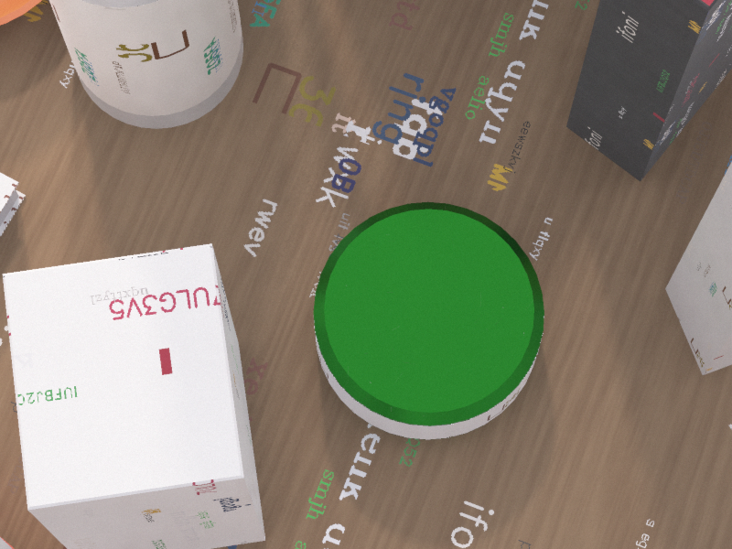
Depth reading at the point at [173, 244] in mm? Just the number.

806

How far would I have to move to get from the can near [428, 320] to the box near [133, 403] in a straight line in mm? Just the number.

149

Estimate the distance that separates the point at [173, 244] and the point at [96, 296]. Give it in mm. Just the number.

149

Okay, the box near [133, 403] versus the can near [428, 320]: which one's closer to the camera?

box

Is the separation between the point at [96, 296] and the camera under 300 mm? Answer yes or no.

no

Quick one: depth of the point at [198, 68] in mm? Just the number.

774

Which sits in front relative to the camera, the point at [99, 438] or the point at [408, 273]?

point at [99, 438]

